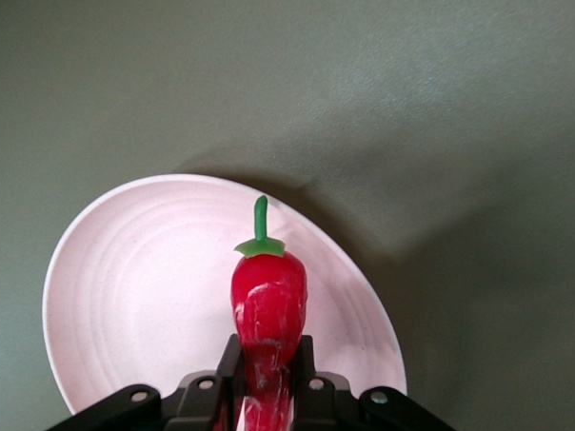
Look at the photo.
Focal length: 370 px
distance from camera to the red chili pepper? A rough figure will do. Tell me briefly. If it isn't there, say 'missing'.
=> Looks like 0.13 m.
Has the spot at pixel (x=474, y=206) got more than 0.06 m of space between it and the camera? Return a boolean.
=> true
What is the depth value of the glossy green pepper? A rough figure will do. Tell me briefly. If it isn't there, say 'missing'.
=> missing
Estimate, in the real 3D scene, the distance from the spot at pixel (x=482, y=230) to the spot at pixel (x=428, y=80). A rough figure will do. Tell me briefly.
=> 0.07 m
